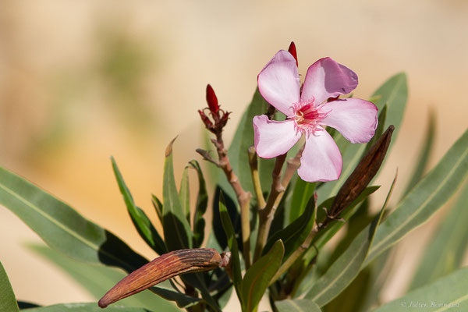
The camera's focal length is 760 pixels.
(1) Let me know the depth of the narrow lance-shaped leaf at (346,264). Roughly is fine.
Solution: approximately 31 cm
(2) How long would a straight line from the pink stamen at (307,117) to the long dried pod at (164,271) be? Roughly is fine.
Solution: approximately 8 cm
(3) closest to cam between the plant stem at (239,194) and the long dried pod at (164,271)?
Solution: the long dried pod
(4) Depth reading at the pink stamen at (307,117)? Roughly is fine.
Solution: approximately 28 cm
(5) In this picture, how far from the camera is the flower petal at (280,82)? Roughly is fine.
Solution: approximately 27 cm
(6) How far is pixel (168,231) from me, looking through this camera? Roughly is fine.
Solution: approximately 32 cm
